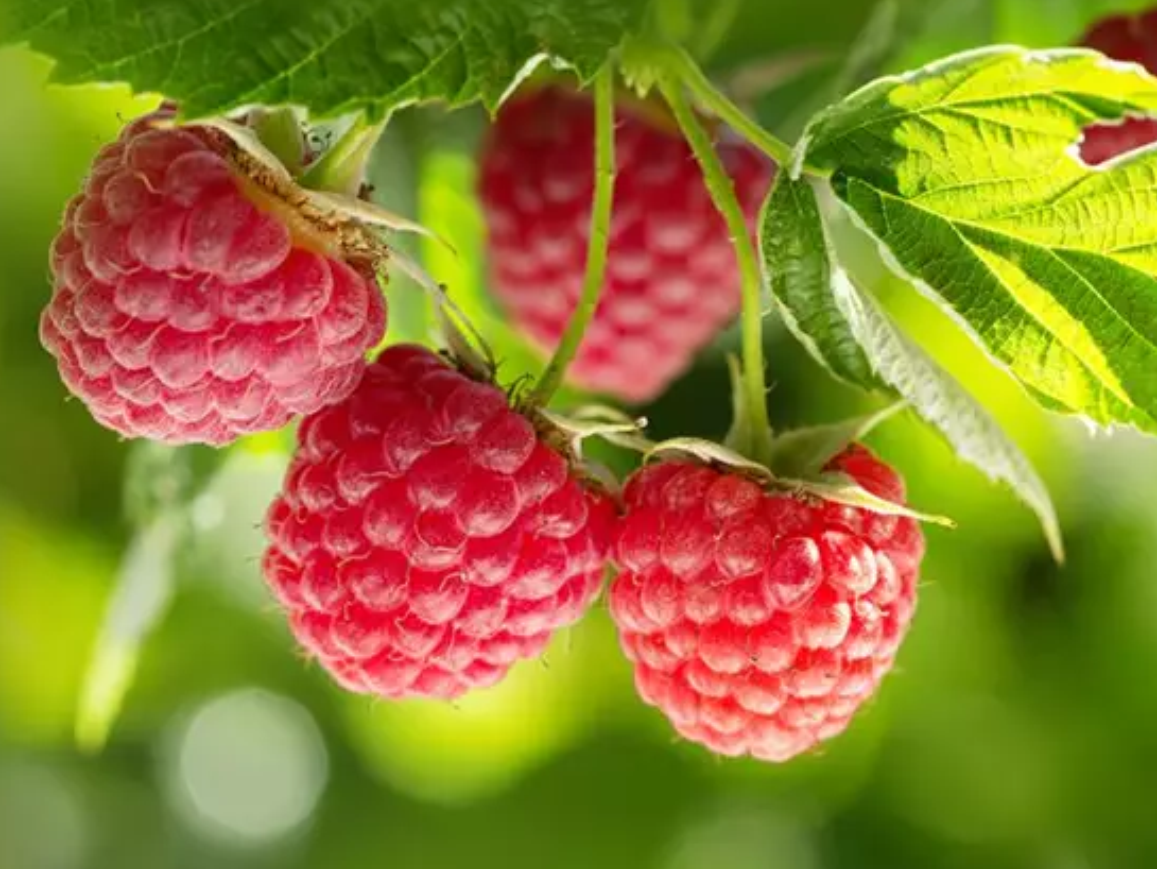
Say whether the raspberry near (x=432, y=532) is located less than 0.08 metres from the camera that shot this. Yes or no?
No
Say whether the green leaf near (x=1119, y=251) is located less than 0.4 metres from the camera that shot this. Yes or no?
Yes
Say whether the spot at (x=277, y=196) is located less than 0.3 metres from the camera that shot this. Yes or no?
Yes
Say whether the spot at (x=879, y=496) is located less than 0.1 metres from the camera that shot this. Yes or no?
No
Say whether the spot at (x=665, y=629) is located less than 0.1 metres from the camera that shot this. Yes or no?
No
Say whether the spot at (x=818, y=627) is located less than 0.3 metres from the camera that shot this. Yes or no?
Yes
